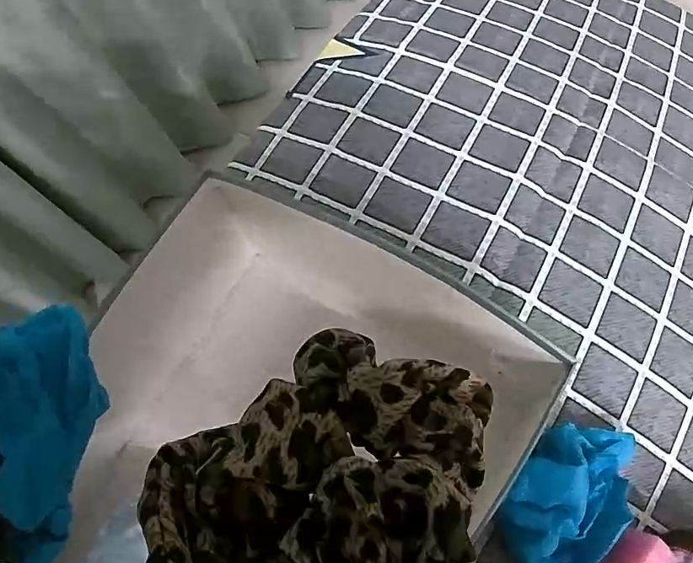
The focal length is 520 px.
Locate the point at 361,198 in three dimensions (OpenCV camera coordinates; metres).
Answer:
(0.011, -0.057, 0.352)

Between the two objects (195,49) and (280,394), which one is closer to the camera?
(280,394)

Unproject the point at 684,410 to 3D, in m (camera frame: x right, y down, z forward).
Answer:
(0.216, 0.066, 0.271)

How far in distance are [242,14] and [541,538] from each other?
107.7 centimetres

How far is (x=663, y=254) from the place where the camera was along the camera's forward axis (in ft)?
1.024

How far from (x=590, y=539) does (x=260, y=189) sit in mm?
248

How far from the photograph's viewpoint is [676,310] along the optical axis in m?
0.296

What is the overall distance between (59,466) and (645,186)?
38.4cm

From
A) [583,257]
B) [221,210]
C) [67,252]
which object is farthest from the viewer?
[67,252]

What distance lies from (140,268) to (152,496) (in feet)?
0.578

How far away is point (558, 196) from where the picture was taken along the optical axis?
0.337 meters

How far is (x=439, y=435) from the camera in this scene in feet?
0.337

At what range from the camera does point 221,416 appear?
303 mm

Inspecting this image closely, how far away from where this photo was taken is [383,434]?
0.326 feet

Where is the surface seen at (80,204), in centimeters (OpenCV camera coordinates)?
(-45.2, -15.4, 81.9)

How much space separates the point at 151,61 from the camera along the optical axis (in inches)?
32.57

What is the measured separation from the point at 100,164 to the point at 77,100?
0.154 meters

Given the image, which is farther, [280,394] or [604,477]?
[604,477]

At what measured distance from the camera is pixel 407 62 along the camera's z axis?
39.7 cm

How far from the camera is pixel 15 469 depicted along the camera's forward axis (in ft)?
0.321

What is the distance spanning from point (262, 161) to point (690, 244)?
313 mm

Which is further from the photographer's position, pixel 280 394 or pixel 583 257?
pixel 583 257

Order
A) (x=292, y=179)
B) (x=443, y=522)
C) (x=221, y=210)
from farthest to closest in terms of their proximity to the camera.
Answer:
(x=292, y=179) → (x=221, y=210) → (x=443, y=522)
